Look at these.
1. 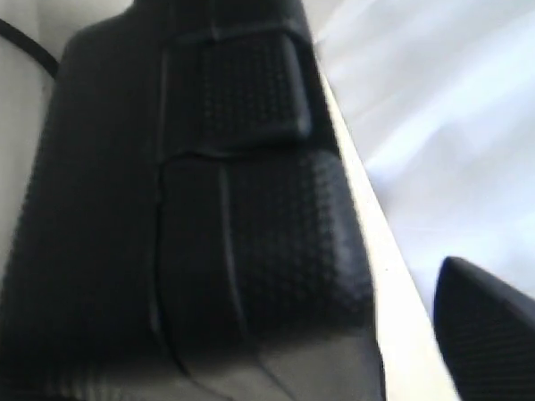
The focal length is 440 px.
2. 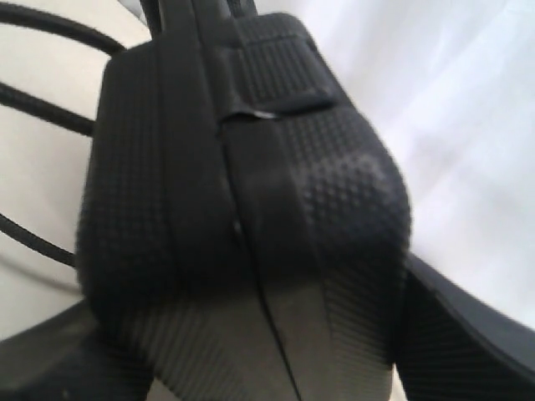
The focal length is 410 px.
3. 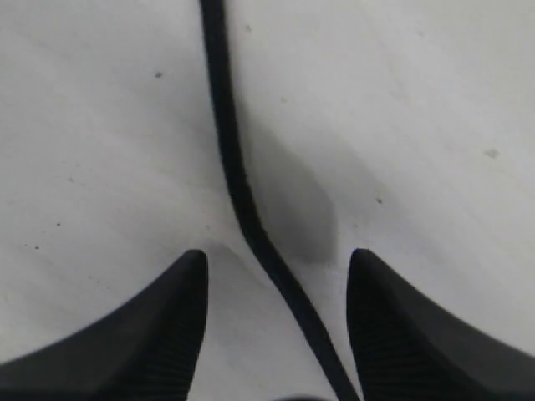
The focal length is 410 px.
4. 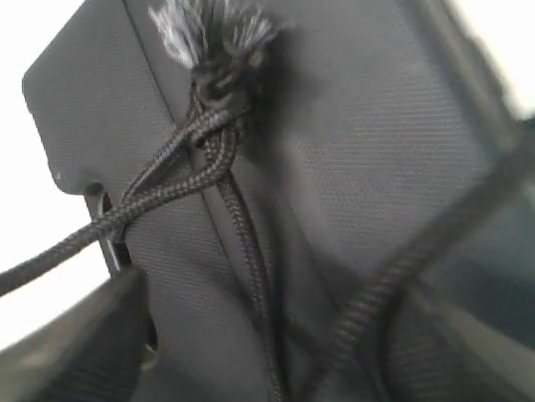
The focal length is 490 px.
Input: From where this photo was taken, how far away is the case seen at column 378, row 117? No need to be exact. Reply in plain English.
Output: Around 171 millimetres.
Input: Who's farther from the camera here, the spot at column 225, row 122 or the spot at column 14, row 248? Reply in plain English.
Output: It's the spot at column 14, row 248.
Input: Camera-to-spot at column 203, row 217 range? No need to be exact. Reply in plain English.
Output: It's roughly 214 millimetres from the lens.
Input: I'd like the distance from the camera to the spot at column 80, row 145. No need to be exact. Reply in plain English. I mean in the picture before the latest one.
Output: 125 millimetres or so.
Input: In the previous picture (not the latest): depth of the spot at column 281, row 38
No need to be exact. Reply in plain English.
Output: Estimated at 122 millimetres.
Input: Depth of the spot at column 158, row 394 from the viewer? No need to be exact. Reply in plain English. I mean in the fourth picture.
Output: That's 232 millimetres.
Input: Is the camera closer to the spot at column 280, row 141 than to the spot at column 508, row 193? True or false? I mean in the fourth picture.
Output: false
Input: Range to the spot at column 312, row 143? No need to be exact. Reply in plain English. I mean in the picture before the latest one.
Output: 130 millimetres, roughly.
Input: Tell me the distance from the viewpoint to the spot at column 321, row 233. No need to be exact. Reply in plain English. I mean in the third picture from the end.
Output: The spot at column 321, row 233 sits about 65 millimetres away.
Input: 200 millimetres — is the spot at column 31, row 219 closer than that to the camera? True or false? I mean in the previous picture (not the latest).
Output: true
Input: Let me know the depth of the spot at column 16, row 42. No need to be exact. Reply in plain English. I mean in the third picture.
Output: I'd estimate 117 millimetres.
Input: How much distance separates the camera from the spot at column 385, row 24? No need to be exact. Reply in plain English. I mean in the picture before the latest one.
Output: Depth: 123 millimetres.
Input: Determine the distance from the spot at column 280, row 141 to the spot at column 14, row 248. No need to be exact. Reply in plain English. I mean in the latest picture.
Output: Looks like 283 millimetres.
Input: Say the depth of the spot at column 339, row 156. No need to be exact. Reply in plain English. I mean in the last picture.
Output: That's 179 millimetres.
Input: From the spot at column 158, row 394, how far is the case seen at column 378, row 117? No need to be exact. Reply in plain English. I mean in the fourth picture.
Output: 161 millimetres
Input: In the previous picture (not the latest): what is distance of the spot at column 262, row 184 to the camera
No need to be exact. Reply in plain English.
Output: The camera is 131 millimetres from the spot at column 262, row 184.
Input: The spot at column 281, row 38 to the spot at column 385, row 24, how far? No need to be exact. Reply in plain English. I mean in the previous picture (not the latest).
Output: Best guess: 31 millimetres.
